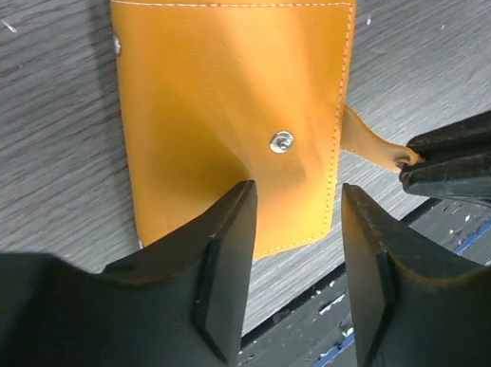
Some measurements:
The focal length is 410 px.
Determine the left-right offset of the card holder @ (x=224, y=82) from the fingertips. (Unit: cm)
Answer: Probably 2.1 cm left.
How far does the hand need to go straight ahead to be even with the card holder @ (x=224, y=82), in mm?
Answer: That'd be 13 mm.
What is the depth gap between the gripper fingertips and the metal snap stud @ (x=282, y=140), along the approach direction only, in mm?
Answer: 11 mm forward.
